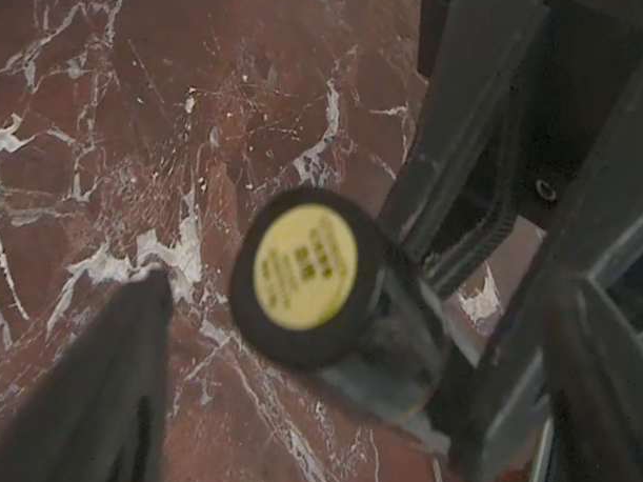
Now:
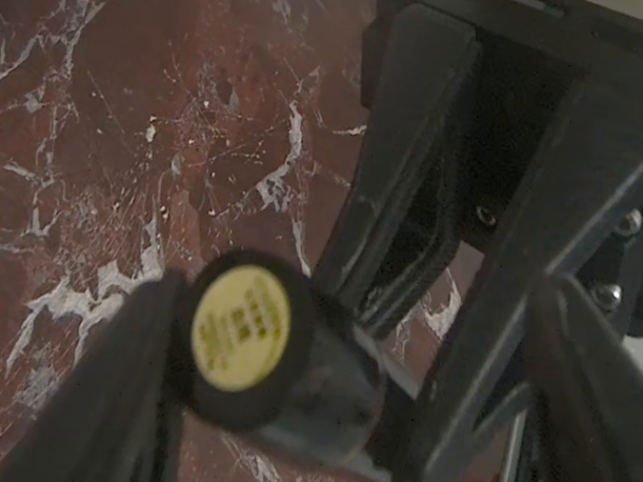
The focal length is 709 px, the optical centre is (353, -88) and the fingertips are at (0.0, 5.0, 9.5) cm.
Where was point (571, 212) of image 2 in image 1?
out of view
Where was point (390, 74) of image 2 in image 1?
[453, 35]
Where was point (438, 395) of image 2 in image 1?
[501, 360]
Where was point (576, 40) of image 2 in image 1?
out of view
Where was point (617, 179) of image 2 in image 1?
out of view
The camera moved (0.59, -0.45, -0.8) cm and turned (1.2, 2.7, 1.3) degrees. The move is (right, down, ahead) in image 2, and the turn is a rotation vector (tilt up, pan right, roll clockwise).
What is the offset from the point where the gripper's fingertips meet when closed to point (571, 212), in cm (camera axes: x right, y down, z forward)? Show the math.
In image 1: out of view, so can't triangulate
Estimated depth ≈ 13.6 cm
Right of the camera ≈ 4.2 cm
Down from the camera ≈ 5.4 cm
Offset = (right, down, depth) − fingertips = (4.2, 5.4, 13.6) − (0.0, 5.0, 9.5) = (4.2, 0.4, 4.1) cm
Would the fingertips close on that exact spot? no
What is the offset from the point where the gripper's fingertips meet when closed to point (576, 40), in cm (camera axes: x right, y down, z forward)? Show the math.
In image 1: out of view, so can't triangulate
Estimated depth ≈ 16.4 cm
Right of the camera ≈ 5.1 cm
Down from the camera ≈ 2.8 cm
Offset = (right, down, depth) − fingertips = (5.1, 2.8, 16.4) − (0.0, 5.0, 9.5) = (5.1, -2.2, 6.9) cm
Would the fingertips close on that exact spot? no
